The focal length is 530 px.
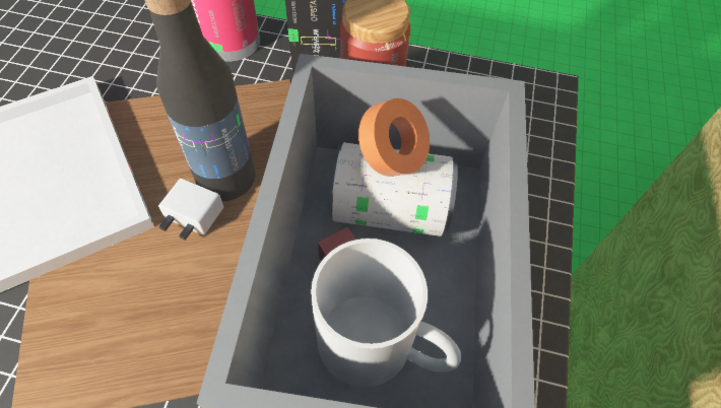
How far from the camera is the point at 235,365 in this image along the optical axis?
0.344 meters

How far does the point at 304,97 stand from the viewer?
452 mm

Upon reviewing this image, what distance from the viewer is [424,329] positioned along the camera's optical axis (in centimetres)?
37.1

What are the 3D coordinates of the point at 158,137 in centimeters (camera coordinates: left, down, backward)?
(21.5, -7.1, -56.8)

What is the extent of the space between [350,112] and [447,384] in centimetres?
25.9

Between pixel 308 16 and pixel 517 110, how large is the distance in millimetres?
244

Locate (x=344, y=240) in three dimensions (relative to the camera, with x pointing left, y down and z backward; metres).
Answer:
(0.014, 0.032, -0.476)

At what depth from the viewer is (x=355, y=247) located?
0.391 m

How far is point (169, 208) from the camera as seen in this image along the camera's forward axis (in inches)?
19.44

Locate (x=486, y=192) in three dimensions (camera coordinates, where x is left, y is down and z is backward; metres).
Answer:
(-0.118, -0.011, -0.499)

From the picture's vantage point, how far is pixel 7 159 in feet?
1.785

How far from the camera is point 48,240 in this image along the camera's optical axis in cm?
49.9

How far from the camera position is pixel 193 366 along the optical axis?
17.56 inches

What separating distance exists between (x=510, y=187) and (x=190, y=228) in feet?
0.945

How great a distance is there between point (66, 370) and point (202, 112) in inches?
9.48

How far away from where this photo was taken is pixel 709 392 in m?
0.547

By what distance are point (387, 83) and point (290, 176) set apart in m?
0.121

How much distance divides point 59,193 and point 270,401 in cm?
34.2
